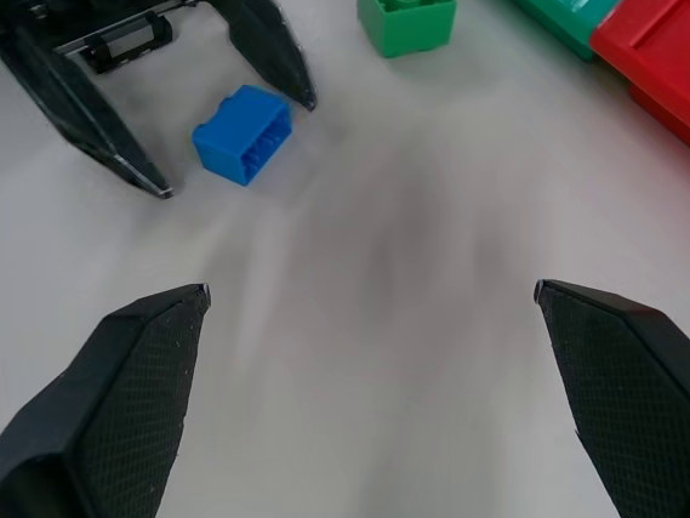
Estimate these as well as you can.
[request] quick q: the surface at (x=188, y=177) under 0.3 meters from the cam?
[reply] yes
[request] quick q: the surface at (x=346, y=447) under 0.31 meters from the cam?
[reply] yes
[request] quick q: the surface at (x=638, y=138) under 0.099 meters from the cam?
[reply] no
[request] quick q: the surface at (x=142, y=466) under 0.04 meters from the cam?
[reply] no
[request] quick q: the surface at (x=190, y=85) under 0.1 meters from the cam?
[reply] no
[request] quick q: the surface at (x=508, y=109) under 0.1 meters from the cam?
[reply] no
